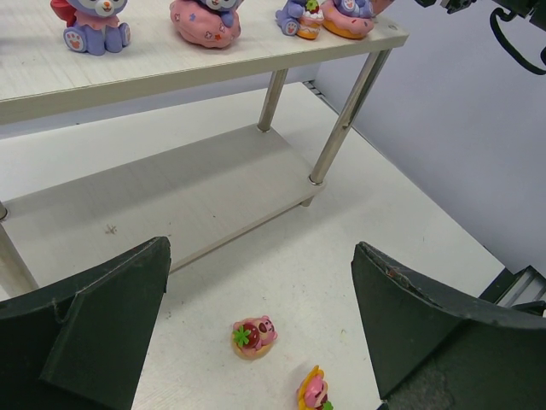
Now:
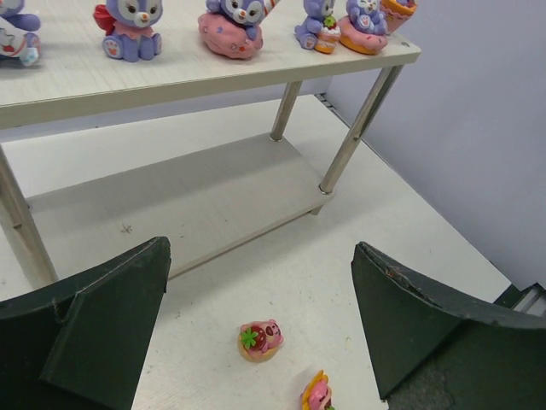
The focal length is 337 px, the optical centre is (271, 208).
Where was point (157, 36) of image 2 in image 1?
[124, 26]
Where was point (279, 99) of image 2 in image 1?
[265, 88]
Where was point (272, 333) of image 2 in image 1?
[265, 330]
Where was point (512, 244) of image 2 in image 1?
[505, 228]
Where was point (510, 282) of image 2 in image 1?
[504, 266]
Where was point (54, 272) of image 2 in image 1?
[33, 281]
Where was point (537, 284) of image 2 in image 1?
[530, 266]
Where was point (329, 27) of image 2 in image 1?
[311, 11]
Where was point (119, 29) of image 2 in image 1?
[80, 19]
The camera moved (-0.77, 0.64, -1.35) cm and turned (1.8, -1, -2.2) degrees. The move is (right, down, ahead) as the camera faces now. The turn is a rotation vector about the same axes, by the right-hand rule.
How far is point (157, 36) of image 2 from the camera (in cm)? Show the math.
Same point in image 1: (124, 26)
Lens distortion: small
With the camera's turn undone = (124, 26) rotated by (-1.8, 1, 2.2) degrees = (140, 35)
Shift in x = 140 - 157 = -17 px
Pixels from centre = 140 - 271 = -131 px
Depth = (focal length × move right - pixels from centre × move ahead) / shift = (337 × (-0.77) - (-131) × (-1.35)) / (-17) = (-259.49 - 176.85) / (-17) = -436.34 / (-17) = 25.7 cm
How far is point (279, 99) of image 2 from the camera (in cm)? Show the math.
Same point in image 1: (265, 88)
Lens distortion: small
With the camera's turn undone = (265, 88) rotated by (-1.8, 1, 2.2) degrees = (275, 100)
Shift in x = 275 - 279 = -4 px, too small to triangulate
Estimated depth ≈ 94.6 cm
